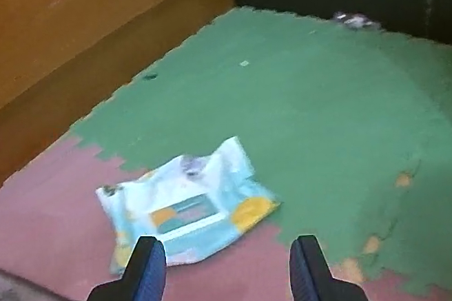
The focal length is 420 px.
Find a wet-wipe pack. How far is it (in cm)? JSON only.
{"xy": [193, 203], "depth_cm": 53.0}
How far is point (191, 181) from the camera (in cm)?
56.1
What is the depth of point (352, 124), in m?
0.632
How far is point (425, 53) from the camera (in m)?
0.755
